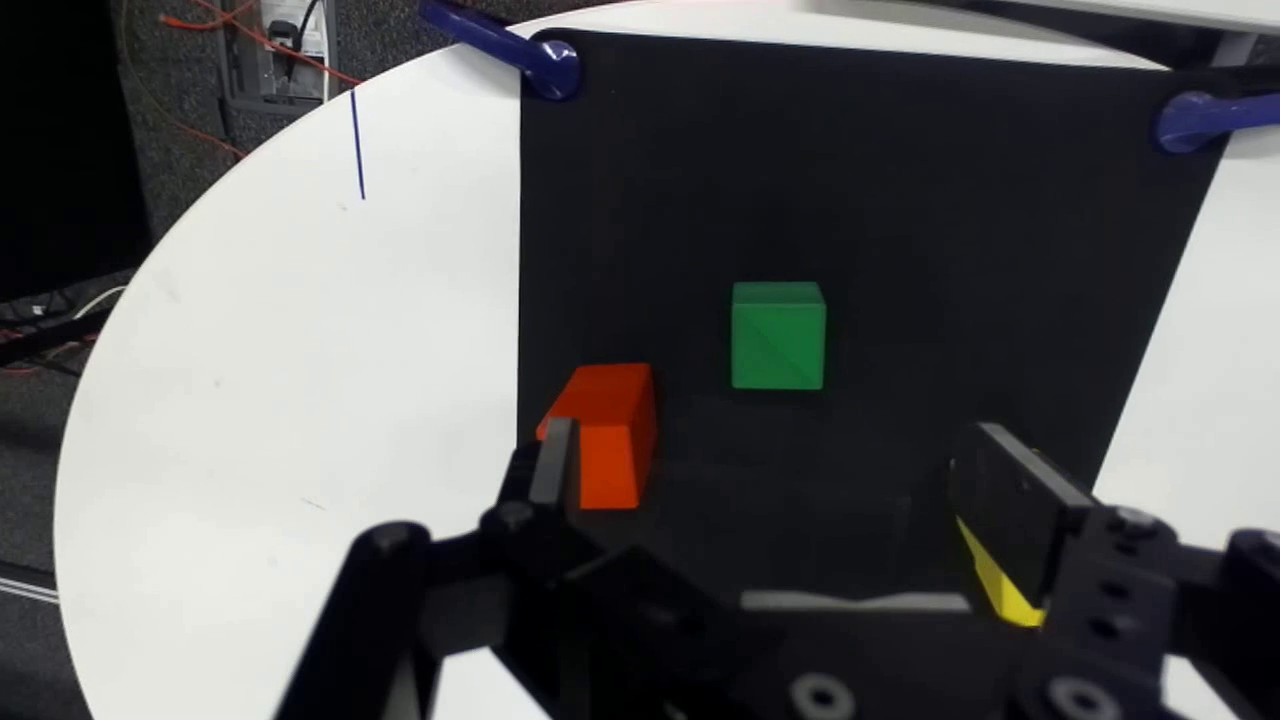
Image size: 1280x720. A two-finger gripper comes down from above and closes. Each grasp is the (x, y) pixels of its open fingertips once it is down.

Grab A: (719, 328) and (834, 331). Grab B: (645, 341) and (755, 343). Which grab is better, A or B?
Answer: A

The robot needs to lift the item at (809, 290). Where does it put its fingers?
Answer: [[715, 329], [838, 329]]

